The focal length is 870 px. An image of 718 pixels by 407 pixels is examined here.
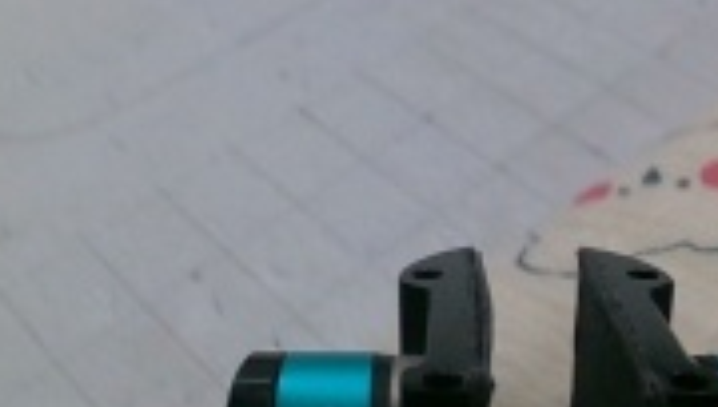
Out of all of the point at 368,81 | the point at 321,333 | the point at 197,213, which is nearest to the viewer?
the point at 321,333

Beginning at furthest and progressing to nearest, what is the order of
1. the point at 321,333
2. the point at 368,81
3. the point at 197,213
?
the point at 368,81, the point at 197,213, the point at 321,333

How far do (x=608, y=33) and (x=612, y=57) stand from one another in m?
0.010

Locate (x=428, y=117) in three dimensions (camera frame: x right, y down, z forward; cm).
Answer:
(1.7, -2.0, 21.1)

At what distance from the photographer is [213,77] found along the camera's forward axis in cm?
22.7

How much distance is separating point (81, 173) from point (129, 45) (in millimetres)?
48

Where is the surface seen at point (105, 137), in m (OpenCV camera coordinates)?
(-0.059, -0.015, 0.215)

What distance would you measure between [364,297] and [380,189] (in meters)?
0.030

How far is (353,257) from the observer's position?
0.182 m

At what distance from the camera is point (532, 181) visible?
0.194m

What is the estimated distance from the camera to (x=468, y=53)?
0.746 feet

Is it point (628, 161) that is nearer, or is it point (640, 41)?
point (628, 161)

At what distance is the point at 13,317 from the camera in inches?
7.02

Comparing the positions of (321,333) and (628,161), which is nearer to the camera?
(321,333)

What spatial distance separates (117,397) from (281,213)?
5.3cm

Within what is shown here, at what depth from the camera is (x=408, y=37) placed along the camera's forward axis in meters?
0.234

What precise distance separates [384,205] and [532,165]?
0.116ft

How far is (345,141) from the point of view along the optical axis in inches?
8.16

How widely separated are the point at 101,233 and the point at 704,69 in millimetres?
151

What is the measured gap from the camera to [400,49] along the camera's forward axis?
0.231 m

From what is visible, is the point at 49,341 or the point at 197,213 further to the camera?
the point at 197,213

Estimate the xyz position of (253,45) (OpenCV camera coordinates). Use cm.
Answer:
(-2.7, -4.1, 23.6)

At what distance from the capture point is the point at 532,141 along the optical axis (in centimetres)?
20.3
